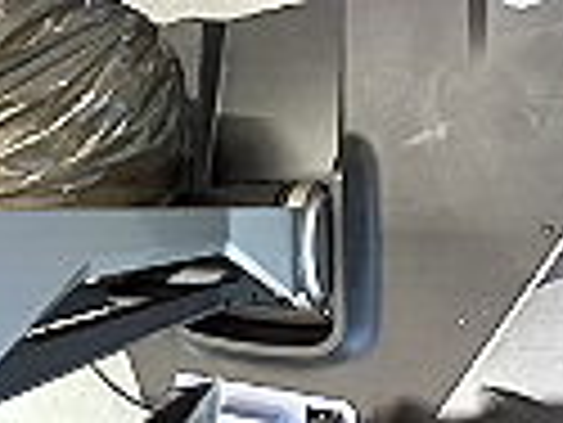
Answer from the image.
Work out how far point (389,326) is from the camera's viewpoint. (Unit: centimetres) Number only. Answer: 36.6
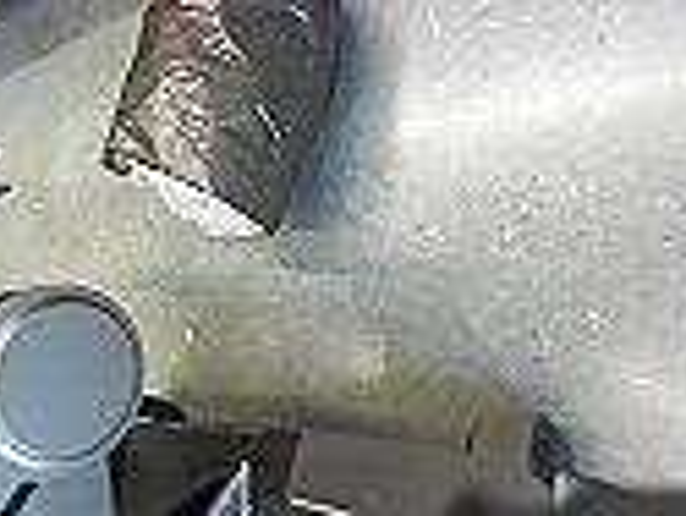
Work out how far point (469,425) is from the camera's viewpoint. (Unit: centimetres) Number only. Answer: 55.3
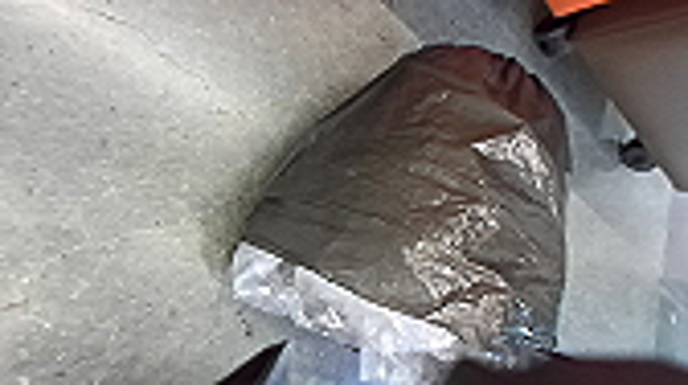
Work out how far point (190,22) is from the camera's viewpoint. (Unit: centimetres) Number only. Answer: 36.8
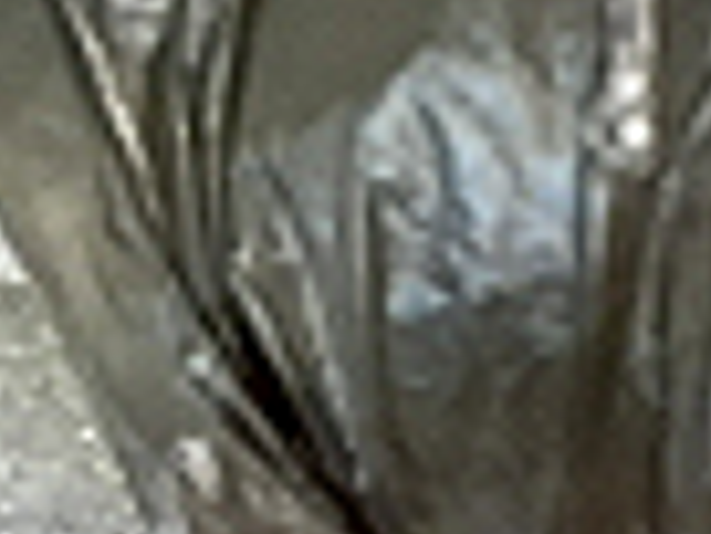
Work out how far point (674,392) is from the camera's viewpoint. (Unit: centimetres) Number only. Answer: 12.4
